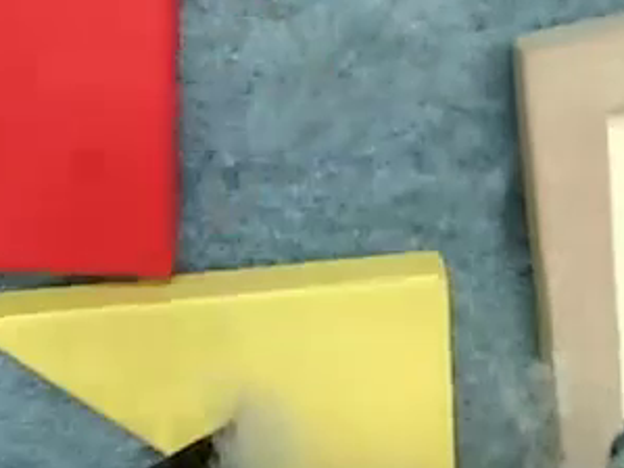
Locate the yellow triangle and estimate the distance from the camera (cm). x=316, y=347, 13.2 cm
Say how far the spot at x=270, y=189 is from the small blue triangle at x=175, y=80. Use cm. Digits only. no small blue triangle visible
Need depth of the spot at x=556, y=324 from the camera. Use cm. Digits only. 13.3
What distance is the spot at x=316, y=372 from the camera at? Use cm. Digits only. 13.4
